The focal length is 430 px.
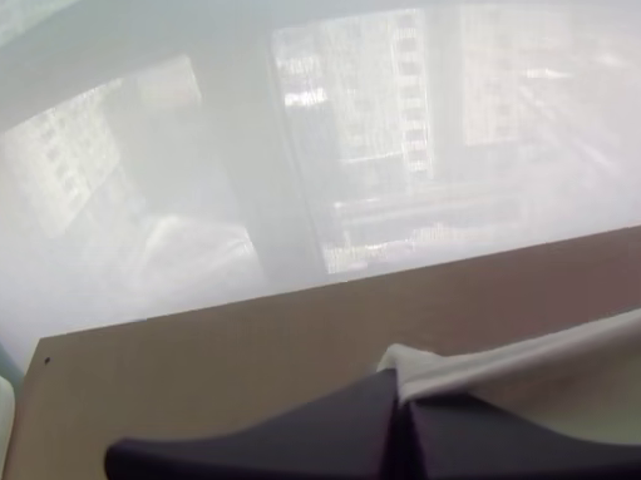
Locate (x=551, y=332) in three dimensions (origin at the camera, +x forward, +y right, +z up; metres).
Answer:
(0.209, 0.125, -0.051)

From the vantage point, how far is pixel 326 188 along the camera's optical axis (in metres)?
0.467

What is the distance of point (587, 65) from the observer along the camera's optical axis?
373 millimetres

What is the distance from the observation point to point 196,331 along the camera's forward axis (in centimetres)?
27.4

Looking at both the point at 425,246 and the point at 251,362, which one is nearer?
the point at 251,362

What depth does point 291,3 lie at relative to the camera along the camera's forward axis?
0.353 metres

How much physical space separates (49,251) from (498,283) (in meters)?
0.544

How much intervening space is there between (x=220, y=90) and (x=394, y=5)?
0.183 meters

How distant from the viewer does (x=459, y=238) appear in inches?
19.87

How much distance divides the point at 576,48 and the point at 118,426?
0.515 meters

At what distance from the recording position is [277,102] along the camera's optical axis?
0.411m

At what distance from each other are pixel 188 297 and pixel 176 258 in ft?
0.204

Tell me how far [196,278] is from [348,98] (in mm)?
288

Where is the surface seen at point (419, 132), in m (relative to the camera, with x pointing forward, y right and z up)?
(0.429, 0.099, 0.112)

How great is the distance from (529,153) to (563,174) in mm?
57

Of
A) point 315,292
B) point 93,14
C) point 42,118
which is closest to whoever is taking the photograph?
point 315,292

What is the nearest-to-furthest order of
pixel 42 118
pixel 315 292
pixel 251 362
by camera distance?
pixel 251 362
pixel 315 292
pixel 42 118

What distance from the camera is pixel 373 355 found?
8.97 inches

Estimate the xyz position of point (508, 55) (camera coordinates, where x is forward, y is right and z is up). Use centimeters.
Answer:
(37.6, 18.0, 18.9)

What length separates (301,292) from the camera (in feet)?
0.921

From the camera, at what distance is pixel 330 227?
0.495 m

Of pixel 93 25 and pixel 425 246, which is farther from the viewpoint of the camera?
pixel 425 246
